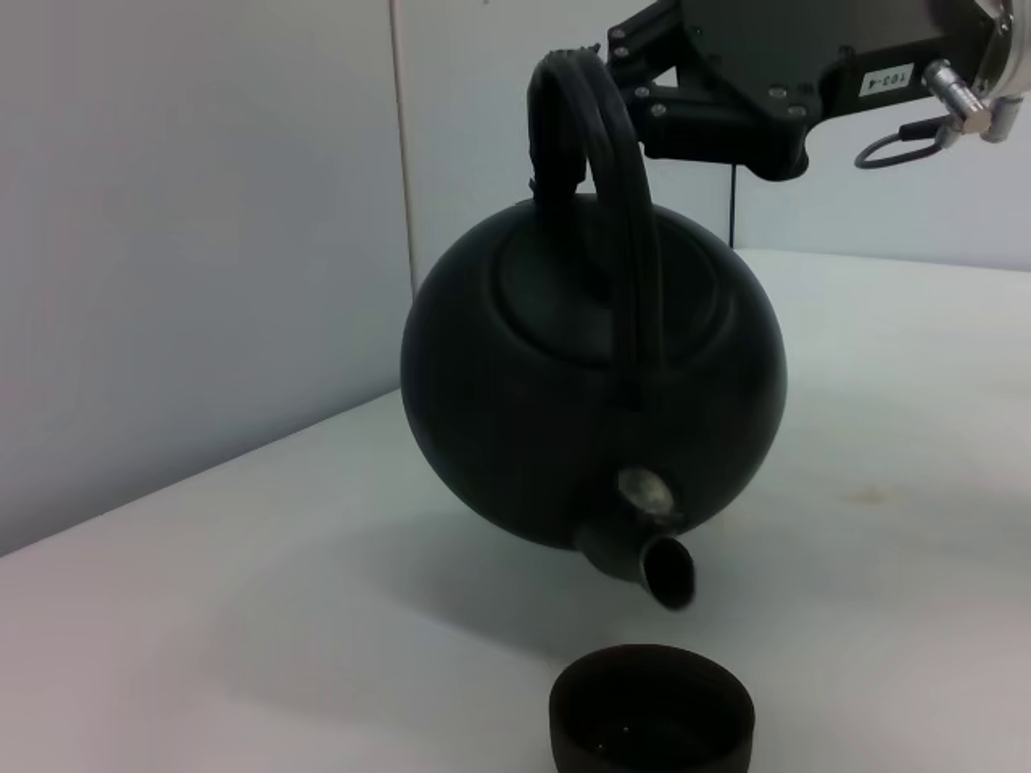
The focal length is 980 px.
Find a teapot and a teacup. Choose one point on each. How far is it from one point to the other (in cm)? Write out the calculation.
Teapot: pixel (593, 395), depth ≈ 26.8 cm
Teacup: pixel (653, 715), depth ≈ 27.6 cm
Offset in the image plane ≈ 9.1 cm
Depth offset = 27.6 - 26.8 = 0.8 cm
Distance = sqrt(offset in the image plane^2 + depth offset^2) = sqrt(9.1^2 + 0.8^2) = 9.1 cm
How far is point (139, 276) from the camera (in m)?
0.435
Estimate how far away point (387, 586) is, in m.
0.367
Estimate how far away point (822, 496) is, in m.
0.417
